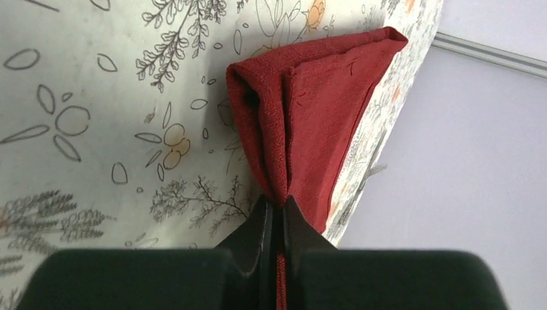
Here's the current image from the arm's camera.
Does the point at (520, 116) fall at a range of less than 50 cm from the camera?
no

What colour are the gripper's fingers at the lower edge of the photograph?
The gripper's fingers are black.

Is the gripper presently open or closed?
Closed, pinching fabric

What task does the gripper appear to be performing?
Folding or moving a cloth

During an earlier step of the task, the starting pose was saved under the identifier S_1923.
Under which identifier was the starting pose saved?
S_1923

